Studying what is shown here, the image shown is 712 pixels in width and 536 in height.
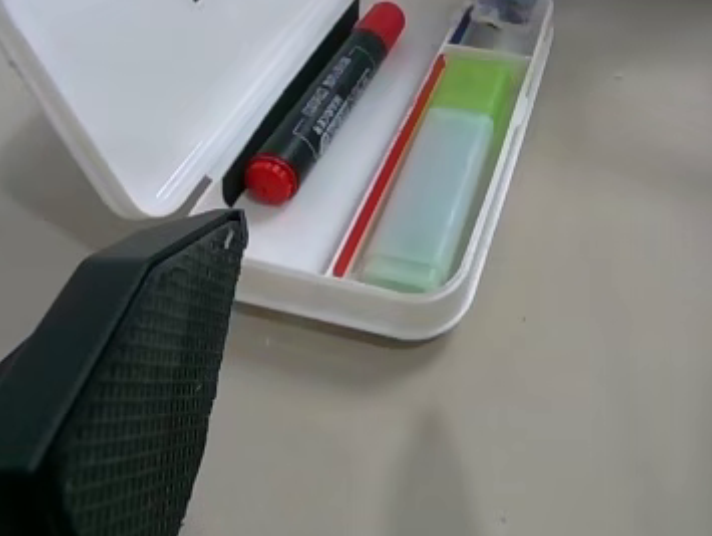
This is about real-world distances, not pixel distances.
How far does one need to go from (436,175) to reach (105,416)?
0.193 m

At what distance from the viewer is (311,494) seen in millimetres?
199

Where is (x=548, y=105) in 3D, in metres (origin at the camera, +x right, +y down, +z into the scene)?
(0.074, -0.063, 0.295)

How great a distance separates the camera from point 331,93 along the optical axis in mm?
285

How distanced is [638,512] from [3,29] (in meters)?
0.196

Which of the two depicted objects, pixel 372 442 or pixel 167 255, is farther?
pixel 372 442

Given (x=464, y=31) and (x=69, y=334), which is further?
(x=464, y=31)

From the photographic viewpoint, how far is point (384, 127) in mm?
287

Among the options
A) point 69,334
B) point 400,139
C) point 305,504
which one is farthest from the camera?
point 400,139

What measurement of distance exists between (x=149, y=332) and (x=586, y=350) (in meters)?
0.168

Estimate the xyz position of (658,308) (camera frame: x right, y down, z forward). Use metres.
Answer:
(0.091, 0.012, 0.229)

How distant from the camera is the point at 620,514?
7.51 inches

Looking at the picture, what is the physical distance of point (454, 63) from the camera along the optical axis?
0.290m

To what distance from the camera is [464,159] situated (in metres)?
0.254

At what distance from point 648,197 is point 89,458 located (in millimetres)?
231

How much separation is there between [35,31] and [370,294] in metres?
0.110

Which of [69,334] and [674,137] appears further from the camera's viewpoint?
[674,137]

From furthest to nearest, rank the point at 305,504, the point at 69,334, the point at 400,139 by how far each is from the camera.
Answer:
1. the point at 400,139
2. the point at 305,504
3. the point at 69,334

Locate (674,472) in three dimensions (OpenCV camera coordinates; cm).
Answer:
(8.1, 5.2, 19.6)

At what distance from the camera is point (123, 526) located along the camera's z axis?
0.073 meters

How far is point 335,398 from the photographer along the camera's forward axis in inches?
8.47

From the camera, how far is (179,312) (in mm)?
84

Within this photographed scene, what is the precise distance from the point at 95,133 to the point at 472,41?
15.7 cm
